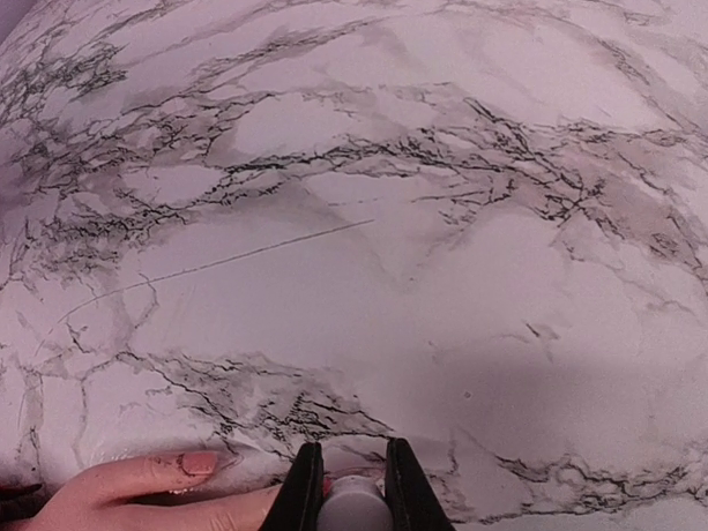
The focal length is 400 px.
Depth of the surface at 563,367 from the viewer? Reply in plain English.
From the viewpoint of this photo, the surface at 563,367 is 0.132 m away.

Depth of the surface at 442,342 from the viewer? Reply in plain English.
From the viewpoint of this photo, the surface at 442,342 is 0.145 m away.

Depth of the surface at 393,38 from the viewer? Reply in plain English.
From the viewpoint of this photo, the surface at 393,38 is 0.206 m away.

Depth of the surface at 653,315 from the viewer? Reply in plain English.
From the viewpoint of this photo, the surface at 653,315 is 0.129 m away.

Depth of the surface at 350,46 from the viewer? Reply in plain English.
From the viewpoint of this photo, the surface at 350,46 is 0.210 m away.

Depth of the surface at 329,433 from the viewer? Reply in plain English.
From the viewpoint of this photo, the surface at 329,433 is 0.141 m away.

